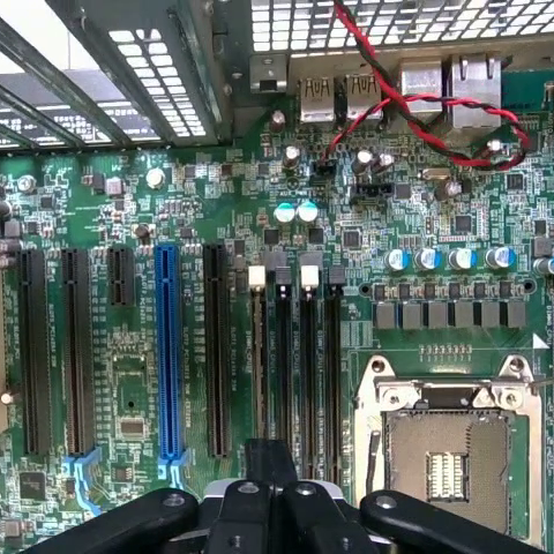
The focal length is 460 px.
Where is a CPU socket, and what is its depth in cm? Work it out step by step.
Position in the image: (446, 455)
Opposite edges: (353, 450), (541, 450)
Apparent size = 541 - 353 = 188 px
True size ≈ 7.8 cm
Depth = focal length * true size / apparent size = 460 * 7.8 / 188 = 19.1 cm
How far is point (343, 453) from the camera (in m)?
0.195
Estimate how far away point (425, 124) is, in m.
0.176
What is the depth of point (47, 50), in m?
0.113
